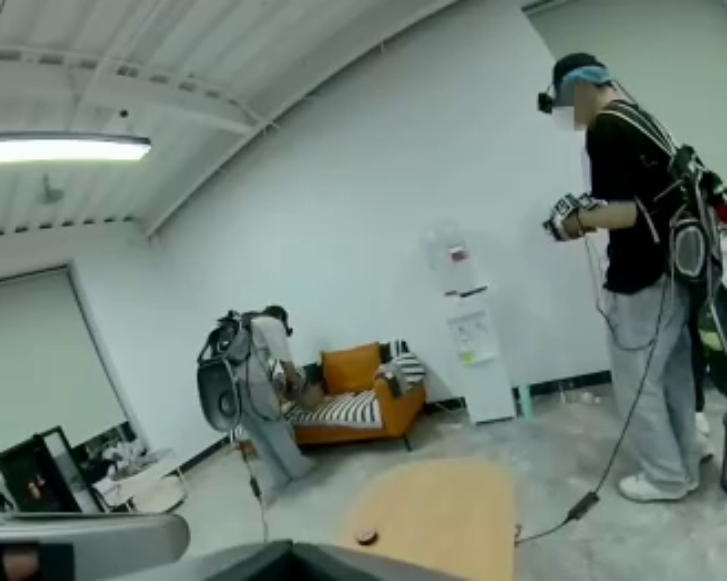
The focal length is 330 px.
measured depth of pixel 530,517: 107cm
sensor-to-pixel 60,480 distance: 150cm
pixel 402,147 distance from lens: 233cm
farther target (pixel 94,304, pixel 180,258): pixel 180,258
pixel 249,466 camera range: 243cm
